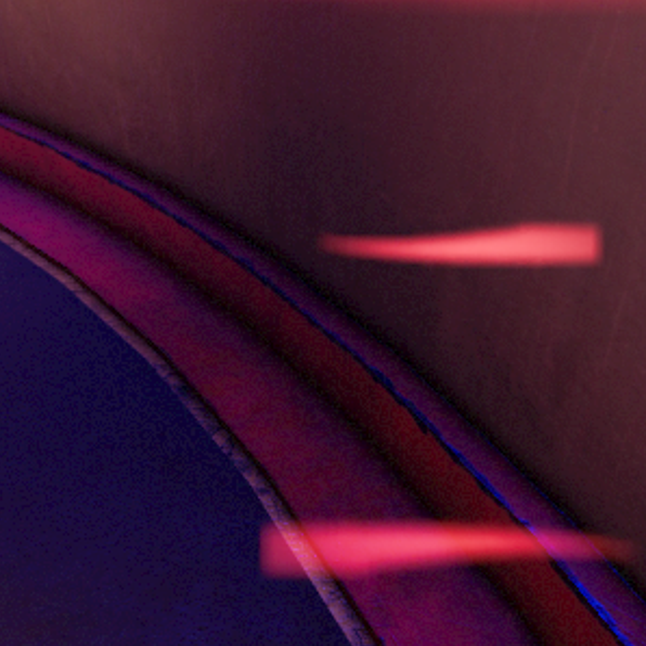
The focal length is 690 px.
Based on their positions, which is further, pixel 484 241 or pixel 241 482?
pixel 241 482

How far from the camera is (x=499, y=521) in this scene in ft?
25.9

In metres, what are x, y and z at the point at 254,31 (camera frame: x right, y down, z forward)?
(-0.94, -4.54, 11.71)

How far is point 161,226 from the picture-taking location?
1524 centimetres

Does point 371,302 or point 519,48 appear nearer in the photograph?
point 519,48

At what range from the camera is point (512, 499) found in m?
7.82

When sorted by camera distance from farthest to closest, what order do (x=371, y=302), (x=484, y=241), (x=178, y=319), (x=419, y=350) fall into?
(x=178, y=319) > (x=371, y=302) > (x=419, y=350) > (x=484, y=241)

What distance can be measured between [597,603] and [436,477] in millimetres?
2920

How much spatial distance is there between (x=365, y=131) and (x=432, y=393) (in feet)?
12.3

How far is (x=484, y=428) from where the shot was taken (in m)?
8.80

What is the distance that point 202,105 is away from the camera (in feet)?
44.8

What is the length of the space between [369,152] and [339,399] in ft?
12.7

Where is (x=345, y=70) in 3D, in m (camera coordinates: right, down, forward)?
(0.40, -3.43, 9.93)

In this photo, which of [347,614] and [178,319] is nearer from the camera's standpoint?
[347,614]

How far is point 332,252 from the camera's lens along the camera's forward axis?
11412mm

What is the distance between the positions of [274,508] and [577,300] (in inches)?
202

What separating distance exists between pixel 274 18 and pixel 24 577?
8431 millimetres

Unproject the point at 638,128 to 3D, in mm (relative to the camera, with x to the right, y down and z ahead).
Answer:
(2779, -1703, 5816)

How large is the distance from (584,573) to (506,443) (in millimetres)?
1999

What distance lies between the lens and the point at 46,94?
59.5 ft

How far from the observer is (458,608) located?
799 centimetres

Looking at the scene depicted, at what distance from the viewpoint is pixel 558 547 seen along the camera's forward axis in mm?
7173

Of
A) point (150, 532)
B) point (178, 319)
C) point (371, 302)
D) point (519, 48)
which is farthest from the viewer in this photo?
point (178, 319)
